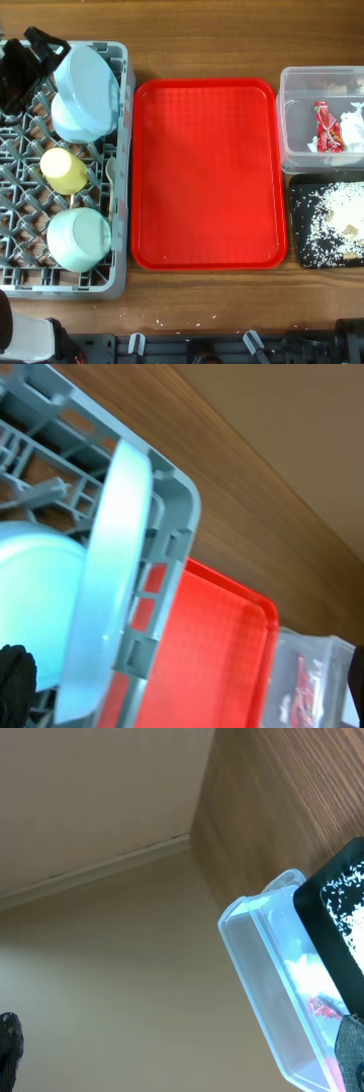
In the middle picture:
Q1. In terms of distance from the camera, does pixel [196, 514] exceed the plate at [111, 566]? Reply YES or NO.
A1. YES.

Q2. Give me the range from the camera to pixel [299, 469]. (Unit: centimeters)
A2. Approximately 53.2 cm.

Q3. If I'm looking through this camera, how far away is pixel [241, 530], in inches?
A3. Approximately 19.4 in.

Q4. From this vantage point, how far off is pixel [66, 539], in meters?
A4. Approximately 0.219 m.

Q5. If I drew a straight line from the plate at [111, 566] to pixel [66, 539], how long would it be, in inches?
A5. Approximately 3.7 in.

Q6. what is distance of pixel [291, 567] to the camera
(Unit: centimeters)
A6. Approximately 58.4 cm.

